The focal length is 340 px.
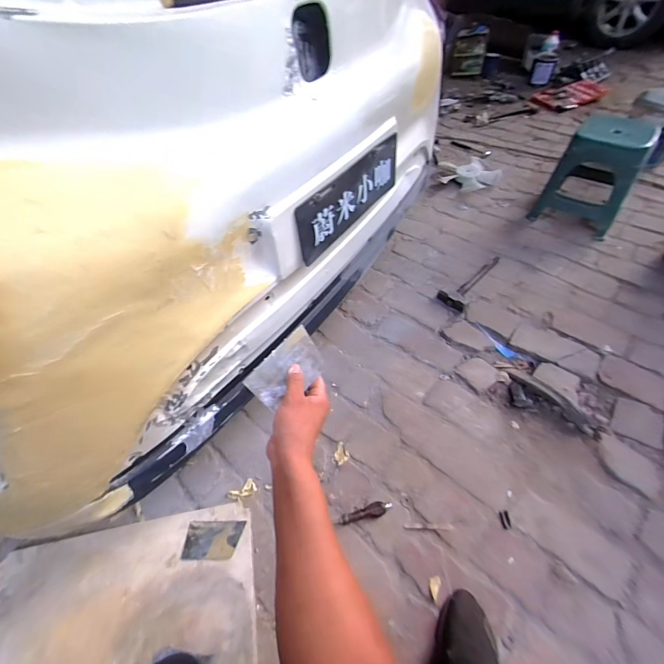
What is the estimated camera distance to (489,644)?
0.638m

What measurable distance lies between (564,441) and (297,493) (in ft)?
2.756

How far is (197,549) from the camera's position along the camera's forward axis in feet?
2.515

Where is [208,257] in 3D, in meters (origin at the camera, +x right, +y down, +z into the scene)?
(-0.170, -0.103, 0.465)

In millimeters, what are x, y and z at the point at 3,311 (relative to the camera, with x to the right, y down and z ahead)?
(-327, -21, 336)

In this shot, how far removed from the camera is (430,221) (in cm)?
151.5

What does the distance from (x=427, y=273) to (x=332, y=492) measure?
0.837 m

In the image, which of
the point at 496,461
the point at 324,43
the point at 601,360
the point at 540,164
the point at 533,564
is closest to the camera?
the point at 324,43

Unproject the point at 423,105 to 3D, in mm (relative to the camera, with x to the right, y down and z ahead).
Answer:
(242, -597, 892)

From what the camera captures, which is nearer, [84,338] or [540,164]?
[84,338]

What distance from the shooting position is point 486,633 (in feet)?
2.125

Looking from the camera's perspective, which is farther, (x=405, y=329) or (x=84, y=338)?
(x=405, y=329)

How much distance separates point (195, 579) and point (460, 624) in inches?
21.80

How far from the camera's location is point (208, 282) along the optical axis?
0.493 m

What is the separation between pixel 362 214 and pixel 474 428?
65.4 cm

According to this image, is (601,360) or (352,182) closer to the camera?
(352,182)

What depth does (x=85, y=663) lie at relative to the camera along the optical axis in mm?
661

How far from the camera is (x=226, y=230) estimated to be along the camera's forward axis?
472mm

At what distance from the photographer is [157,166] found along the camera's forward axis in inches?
15.42

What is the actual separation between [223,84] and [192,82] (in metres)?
0.045

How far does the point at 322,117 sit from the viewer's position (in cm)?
55.6

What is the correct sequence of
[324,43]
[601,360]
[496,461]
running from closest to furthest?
[324,43] → [496,461] → [601,360]

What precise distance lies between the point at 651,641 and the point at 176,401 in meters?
0.998
